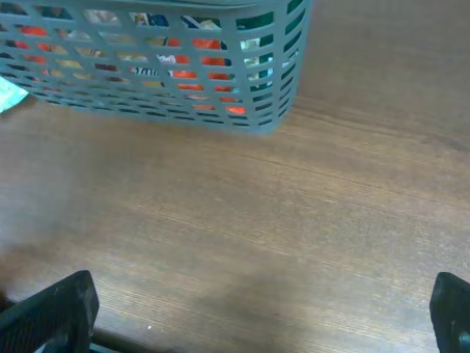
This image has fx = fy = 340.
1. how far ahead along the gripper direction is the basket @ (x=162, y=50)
Around 20.1 centimetres.
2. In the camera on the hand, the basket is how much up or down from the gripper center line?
Up by 4.4 centimetres.
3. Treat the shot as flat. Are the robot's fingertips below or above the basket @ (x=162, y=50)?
Below.
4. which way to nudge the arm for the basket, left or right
Left.
